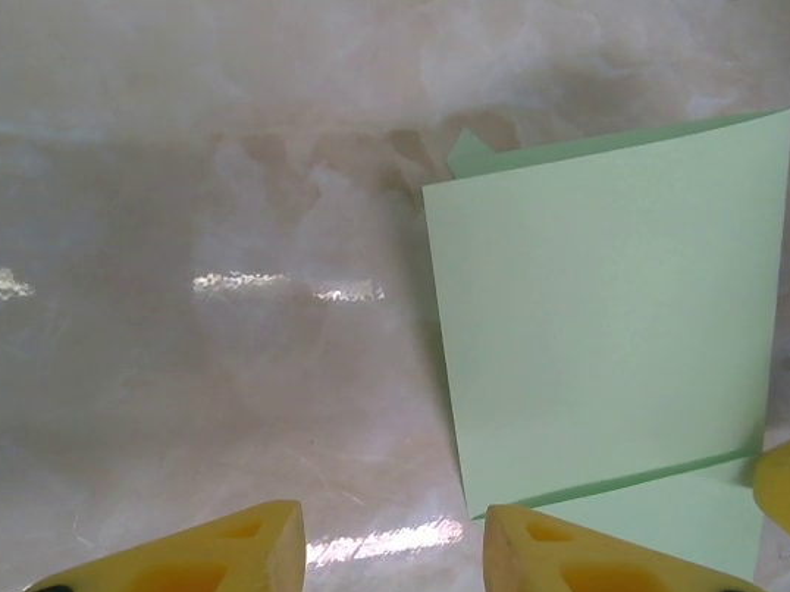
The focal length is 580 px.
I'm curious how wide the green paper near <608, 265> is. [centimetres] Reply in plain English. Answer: A grasp on the green paper near <608, 265> requires a jaw opening of about 8.8 centimeters.
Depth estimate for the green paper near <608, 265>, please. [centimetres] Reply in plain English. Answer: From the viewpoint of this photo, the green paper near <608, 265> is 13.6 centimeters away.
